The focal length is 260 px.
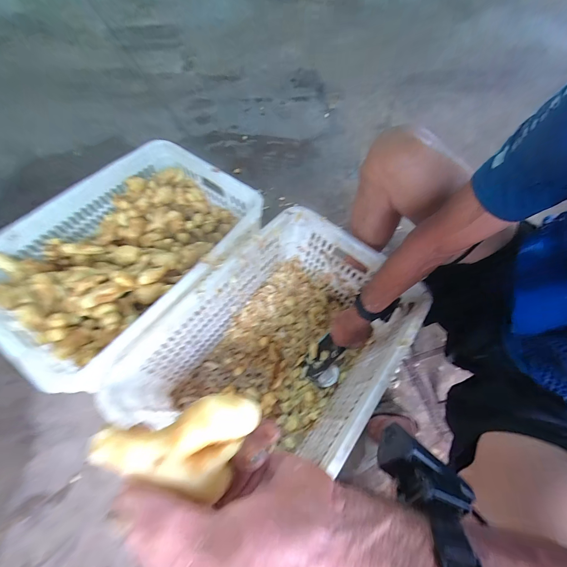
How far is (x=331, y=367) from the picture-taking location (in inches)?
26.78

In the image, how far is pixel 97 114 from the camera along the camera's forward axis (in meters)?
1.10

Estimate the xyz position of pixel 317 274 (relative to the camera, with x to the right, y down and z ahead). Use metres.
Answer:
(0.095, -0.026, 0.723)

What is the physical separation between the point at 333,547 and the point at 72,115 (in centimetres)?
155.2

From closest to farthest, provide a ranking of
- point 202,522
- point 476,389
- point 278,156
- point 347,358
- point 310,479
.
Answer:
point 202,522
point 310,479
point 476,389
point 347,358
point 278,156

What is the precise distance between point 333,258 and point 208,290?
0.31 m

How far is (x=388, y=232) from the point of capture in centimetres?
53.7

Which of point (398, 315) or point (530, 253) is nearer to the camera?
point (530, 253)

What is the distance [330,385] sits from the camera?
66.2cm

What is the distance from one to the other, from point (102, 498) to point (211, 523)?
0.65 m

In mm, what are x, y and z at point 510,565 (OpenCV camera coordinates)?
(138, 172, 157)

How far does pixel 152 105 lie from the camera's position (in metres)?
1.12

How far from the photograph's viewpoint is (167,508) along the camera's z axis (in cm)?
13.1

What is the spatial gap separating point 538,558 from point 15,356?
64.6cm

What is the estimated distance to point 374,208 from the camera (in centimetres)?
50.6

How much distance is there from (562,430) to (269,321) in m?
0.56

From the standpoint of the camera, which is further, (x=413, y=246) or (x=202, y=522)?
(x=413, y=246)

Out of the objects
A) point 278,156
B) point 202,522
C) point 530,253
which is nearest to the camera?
point 202,522

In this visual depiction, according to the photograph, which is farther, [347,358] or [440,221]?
[347,358]

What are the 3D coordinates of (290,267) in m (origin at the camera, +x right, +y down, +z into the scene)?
(0.020, -0.045, 0.744)

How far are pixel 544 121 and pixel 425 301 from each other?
1.068 feet

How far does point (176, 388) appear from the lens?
0.64m

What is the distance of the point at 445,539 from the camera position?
0.516ft
